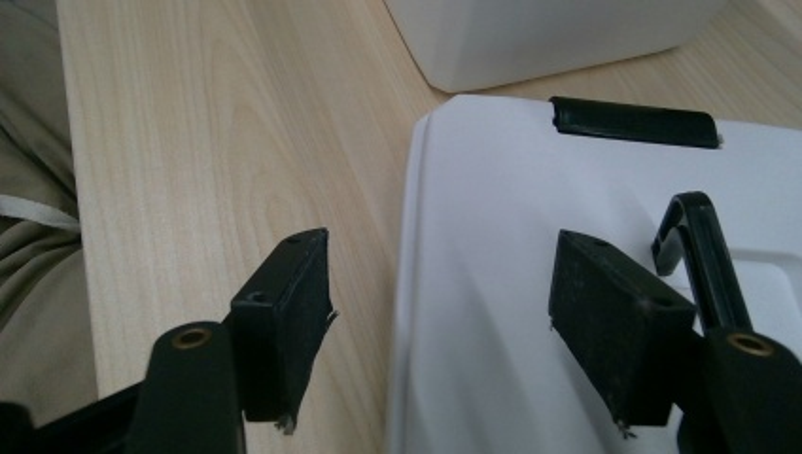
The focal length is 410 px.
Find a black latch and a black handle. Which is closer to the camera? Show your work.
Black latch: at (634, 120), depth ≈ 16.3 cm
Black handle: at (698, 246), depth ≈ 10.1 cm
Compare the depths: 10.1 < 16.3
Closer: black handle
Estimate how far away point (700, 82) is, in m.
0.222
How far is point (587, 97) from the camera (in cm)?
21.0
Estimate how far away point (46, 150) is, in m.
0.275
